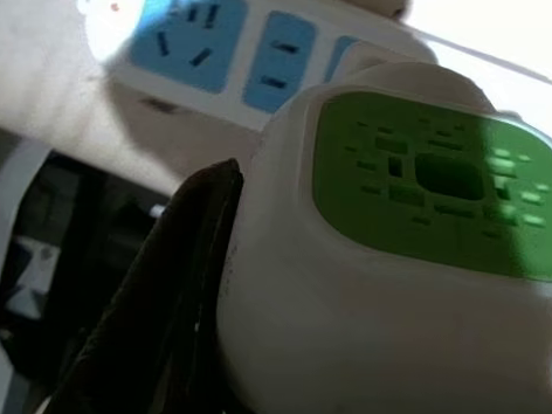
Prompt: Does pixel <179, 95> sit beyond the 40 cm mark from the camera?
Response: No.

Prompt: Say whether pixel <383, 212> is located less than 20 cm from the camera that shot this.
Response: Yes.

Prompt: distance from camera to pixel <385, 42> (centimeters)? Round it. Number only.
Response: 27

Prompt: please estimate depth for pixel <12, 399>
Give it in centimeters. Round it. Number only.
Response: 91

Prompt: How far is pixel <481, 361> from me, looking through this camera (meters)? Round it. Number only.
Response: 0.08

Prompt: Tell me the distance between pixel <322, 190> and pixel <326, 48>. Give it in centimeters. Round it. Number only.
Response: 19

